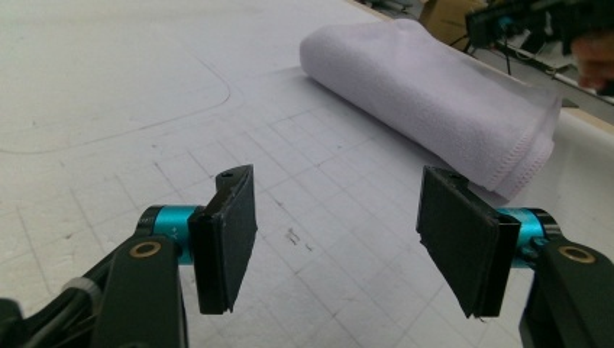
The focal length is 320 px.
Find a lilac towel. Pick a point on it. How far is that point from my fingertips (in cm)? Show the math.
Where the fingertips would meet: at (333, 194), depth ~ 11.4 cm
Lilac towel: at (480, 118), depth ~ 19.9 cm
Forward = object depth - fingertip depth = 19.9 - 11.4 = 8.5 cm
Right of the fingertips ~ 10.0 cm
Down from the fingertips ~ -4.3 cm
Distance = sqrt(forward**2 + right**2 + down**2) = sqrt(8.5**2 + 10.0**2 + (-4.3)**2) = 13.8 cm
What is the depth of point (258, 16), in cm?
37.2
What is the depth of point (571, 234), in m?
0.20
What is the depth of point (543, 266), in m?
0.06
